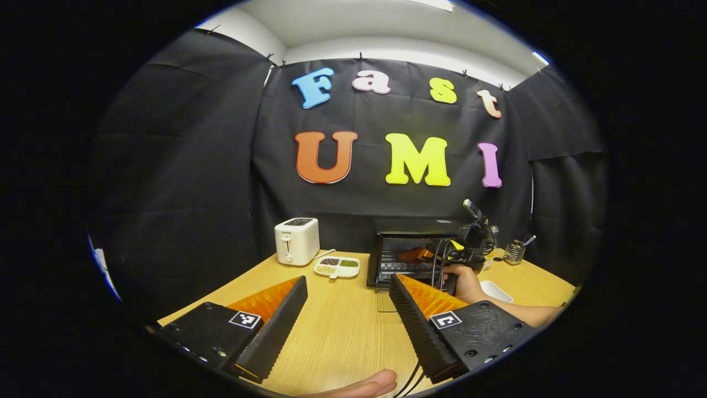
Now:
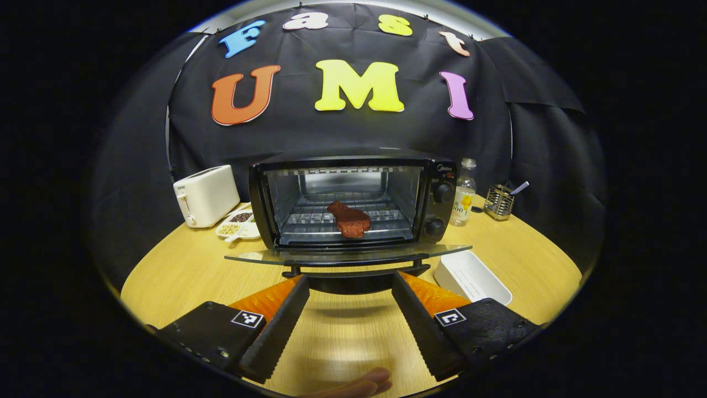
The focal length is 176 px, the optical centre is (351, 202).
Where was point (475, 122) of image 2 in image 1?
[503, 187]
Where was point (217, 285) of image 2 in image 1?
[331, 308]
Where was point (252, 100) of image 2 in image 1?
[334, 163]
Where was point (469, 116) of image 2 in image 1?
[498, 184]
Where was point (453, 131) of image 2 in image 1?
[486, 198]
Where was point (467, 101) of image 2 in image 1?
[497, 170]
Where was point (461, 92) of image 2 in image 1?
[493, 161]
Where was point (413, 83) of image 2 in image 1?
[458, 157]
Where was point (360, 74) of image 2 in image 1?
[419, 150]
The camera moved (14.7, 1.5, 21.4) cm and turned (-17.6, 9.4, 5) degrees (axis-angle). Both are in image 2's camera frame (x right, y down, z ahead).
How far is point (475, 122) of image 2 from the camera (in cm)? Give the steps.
In image 1: (503, 187)
Lens distortion: too large to triangulate
Depth by eye ≈ 60.5 cm
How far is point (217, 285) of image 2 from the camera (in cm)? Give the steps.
In image 1: (331, 308)
Lens distortion: too large to triangulate
Depth by eye ≈ 21.2 cm
